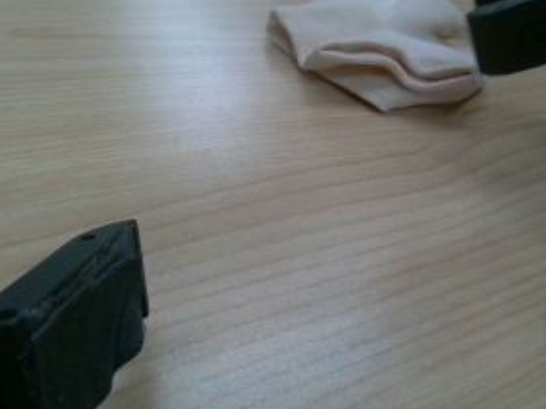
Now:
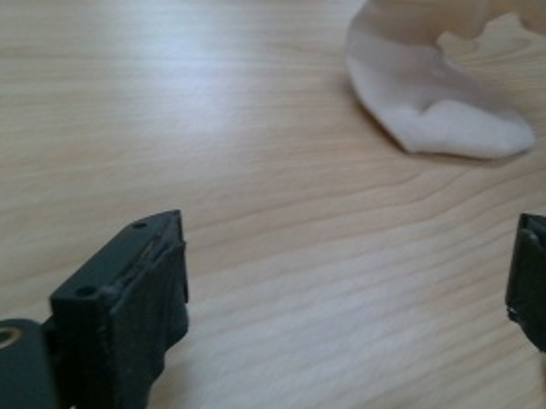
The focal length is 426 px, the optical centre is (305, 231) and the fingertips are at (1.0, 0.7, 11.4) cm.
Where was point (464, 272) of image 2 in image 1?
[476, 236]
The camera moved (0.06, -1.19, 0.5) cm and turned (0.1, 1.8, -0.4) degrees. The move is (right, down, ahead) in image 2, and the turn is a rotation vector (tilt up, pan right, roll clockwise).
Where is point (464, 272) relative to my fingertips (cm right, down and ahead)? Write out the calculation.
In image 1: (476, 236)
Lens distortion: small
With the camera's turn undone = (476, 236) rotated by (-0.1, -1.8, 0.4) degrees = (461, 238)
Shift in y = 238 - 272 = -34 px
Pixels from centre = 238 - 231 = 7 px
Depth = (focal length × move down - pixels from centre × move ahead) / shift = (426 × (-1.19) - 7 × 0.5) / (-34) = (-506.94 - 3.5) / (-34) = -510.44 / (-34) = 15.0 cm
Right of the camera = (x - centre x) × depth / focal length = (464 - 305) × 15.0 / 426 = 5.6 cm
Down from the camera = (y - centre y) × depth / focal length = (272 - 231) × 15.0 / 426 = 1.4 cm
From the fingertips = (right, down, depth) - fingertips = (5.6, 1.4, 15.0) - (1.0, 0.7, 11.4) = (4.6, 0.7, 3.6) cm
If I closed now, would that point be between the fingertips? no
